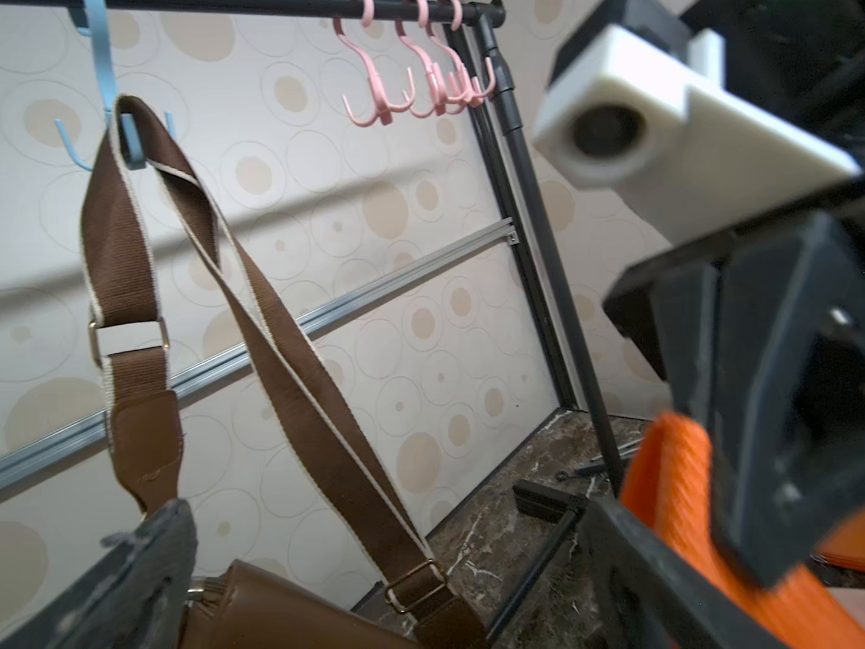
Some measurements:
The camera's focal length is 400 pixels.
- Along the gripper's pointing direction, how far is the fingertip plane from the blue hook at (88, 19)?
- 8.7 inches.
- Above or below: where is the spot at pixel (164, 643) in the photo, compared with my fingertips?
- Below.
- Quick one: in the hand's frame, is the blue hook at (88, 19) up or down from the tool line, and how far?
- 4.7 inches up.
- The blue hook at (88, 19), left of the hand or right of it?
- Left.
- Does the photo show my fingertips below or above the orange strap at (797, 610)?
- Above.
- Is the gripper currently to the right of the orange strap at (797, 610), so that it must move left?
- No.
